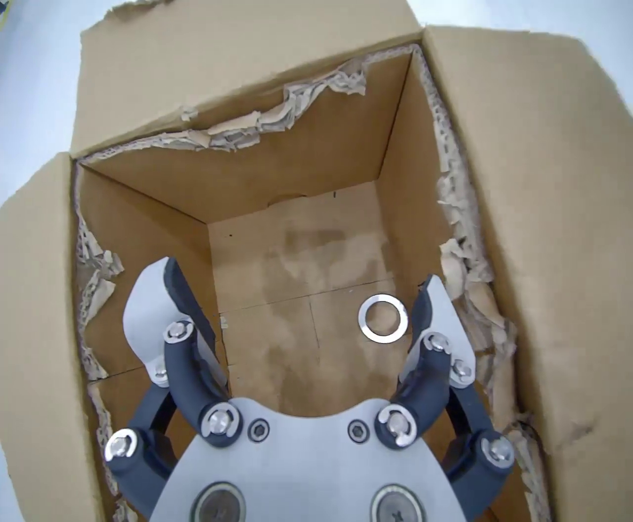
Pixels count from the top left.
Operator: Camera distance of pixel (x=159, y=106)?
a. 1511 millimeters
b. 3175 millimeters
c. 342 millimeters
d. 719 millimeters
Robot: c
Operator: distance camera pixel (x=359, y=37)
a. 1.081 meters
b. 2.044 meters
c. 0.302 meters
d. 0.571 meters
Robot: c
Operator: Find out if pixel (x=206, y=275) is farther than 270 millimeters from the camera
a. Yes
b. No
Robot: a
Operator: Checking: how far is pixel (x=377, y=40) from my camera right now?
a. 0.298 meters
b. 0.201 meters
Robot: a
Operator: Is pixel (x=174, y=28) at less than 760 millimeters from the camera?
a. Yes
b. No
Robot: a
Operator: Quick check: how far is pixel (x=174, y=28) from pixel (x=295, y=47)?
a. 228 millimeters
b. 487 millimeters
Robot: a
